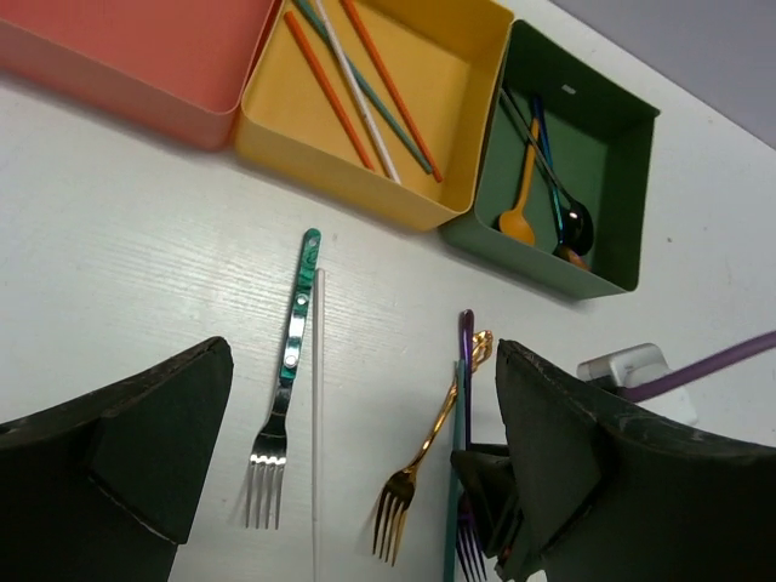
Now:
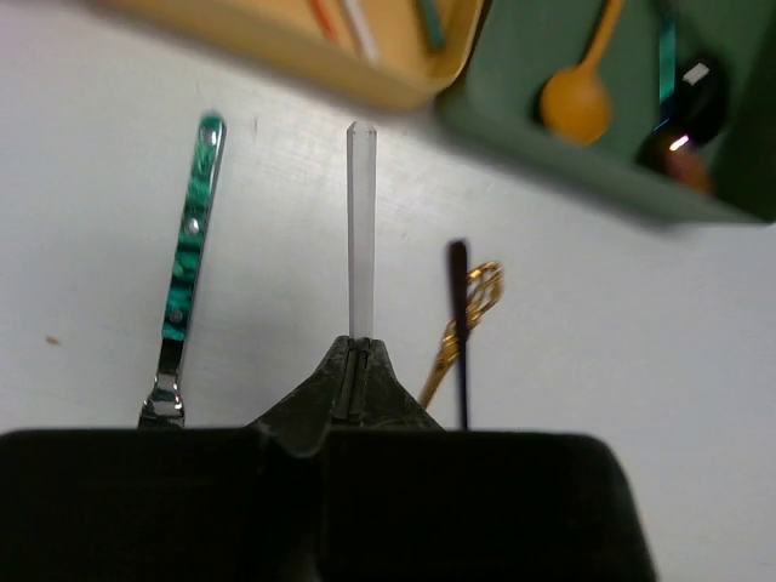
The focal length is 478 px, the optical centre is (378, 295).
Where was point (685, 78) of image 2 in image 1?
[571, 215]
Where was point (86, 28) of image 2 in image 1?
[236, 177]
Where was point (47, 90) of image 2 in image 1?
[208, 212]
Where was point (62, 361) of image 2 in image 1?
hidden
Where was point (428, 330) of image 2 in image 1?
[447, 372]
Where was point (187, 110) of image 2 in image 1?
[294, 227]
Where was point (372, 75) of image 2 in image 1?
[420, 208]
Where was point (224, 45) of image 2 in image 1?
[319, 190]
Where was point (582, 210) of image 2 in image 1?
[527, 292]
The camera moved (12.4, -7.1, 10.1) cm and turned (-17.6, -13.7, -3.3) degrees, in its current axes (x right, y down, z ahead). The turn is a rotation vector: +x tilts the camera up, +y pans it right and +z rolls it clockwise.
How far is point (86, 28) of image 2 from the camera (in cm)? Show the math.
Match in image 1: (236, 177)
Lens distortion: small
Corrected for the turn = (236, 177) rotated by (17.6, 13.7, 3.3) degrees = (356, 6)
Parallax in x = 356 - 86 = 270 px
Pixels from centre = 356 - 378 = -22 px
Depth = (focal length * move right - pixels from centre * move ahead) / parallax = (478 * 12.4 - (-22) * 10.1) / 270 = (5927.2 - (-222.2)) / 270 = 6149.4 / 270 = 22.8 cm
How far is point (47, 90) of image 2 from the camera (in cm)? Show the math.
Match in image 1: (208, 212)
Lens distortion: small
Corrected for the turn = (208, 212) rotated by (17.6, 13.7, 3.3) degrees = (328, 49)
Parallax in x = 328 - 47 = 281 px
Pixels from centre = 328 - 378 = -50 px
Depth = (focal length * move right - pixels from centre * move ahead) / parallax = (478 * 12.4 - (-50) * 10.1) / 281 = (5927.2 - (-505)) / 281 = 6432.2 / 281 = 22.9 cm
